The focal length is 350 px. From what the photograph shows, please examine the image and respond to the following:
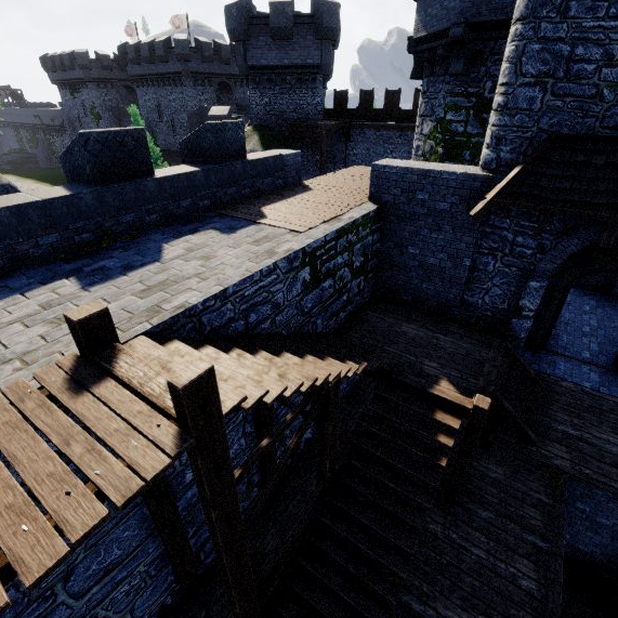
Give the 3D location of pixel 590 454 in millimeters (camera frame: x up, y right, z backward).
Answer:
(-2906, 5673, -7075)

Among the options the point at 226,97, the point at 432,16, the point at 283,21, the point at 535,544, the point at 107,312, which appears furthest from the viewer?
the point at 226,97

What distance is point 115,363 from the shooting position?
3.60 meters

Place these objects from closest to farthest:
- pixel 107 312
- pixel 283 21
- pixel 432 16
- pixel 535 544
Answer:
pixel 107 312 → pixel 535 544 → pixel 432 16 → pixel 283 21

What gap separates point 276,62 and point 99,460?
25.6 meters

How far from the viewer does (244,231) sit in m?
7.63

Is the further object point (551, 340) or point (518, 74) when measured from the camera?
point (551, 340)

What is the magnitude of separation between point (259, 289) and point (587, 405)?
808cm

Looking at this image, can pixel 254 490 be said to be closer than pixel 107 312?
No

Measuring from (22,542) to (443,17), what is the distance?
15.3m

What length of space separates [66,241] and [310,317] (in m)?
5.01

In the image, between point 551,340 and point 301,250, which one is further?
point 551,340

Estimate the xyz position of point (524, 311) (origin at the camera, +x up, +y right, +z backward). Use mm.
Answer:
(-34, 5302, -8535)

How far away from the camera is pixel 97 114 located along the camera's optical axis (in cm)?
4735

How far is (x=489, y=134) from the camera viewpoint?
7.75 metres

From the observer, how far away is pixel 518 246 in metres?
8.19

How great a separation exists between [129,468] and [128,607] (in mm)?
4929

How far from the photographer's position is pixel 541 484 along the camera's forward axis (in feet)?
29.4

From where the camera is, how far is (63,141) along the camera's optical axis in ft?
204

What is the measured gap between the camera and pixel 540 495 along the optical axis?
28.6 ft

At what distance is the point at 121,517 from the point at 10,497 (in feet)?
10.3

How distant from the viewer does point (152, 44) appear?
117ft

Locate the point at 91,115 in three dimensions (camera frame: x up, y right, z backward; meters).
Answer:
(27.54, -30.81, -48.25)
